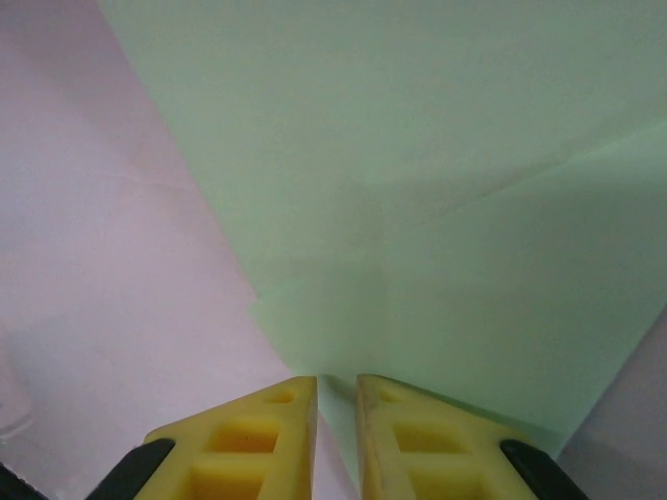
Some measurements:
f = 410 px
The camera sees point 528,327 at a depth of 71 millimetres.
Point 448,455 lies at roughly 60 millimetres from the camera.
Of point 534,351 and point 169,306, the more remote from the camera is point 169,306.
